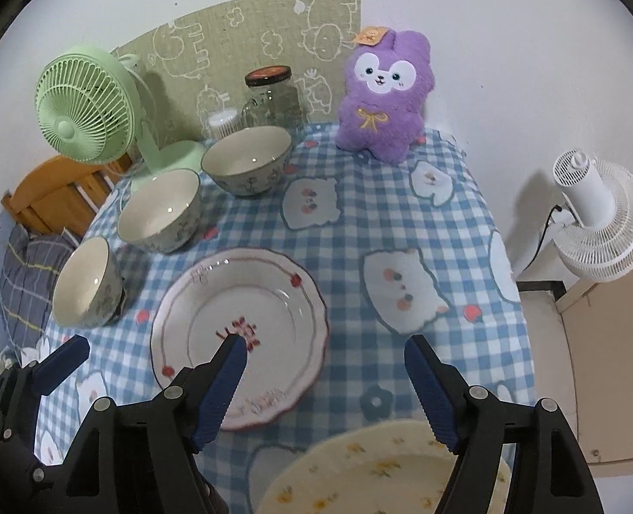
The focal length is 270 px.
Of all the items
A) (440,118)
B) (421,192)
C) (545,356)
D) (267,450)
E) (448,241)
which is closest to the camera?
(267,450)

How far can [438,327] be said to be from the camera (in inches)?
9.31

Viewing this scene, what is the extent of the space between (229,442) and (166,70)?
593mm

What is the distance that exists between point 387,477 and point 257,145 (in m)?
0.424

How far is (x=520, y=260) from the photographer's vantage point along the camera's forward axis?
51.5 centimetres

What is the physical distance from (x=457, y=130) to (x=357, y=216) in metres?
0.334

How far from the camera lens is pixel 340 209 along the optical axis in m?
0.333

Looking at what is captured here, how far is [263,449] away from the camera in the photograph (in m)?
0.187

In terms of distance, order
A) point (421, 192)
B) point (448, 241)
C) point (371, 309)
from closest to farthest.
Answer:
1. point (371, 309)
2. point (448, 241)
3. point (421, 192)

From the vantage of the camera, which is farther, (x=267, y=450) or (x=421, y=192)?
(x=421, y=192)

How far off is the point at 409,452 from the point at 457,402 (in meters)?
0.124

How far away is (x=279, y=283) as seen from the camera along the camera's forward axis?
26.0cm

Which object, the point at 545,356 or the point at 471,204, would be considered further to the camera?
the point at 545,356

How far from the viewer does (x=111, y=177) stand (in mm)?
518

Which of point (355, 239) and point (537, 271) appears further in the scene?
point (537, 271)

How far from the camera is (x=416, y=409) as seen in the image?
0.639ft

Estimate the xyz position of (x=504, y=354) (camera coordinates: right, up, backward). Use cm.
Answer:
(19.1, -9.8, -20.8)

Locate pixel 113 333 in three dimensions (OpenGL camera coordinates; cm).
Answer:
(-26.7, -9.5, -26.3)

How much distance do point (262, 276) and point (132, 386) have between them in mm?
204

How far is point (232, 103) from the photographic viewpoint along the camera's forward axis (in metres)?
0.436

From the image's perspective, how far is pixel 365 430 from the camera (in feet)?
0.516

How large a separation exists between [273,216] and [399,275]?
0.176 m

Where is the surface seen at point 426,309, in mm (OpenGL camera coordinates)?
(111, -52, -249)
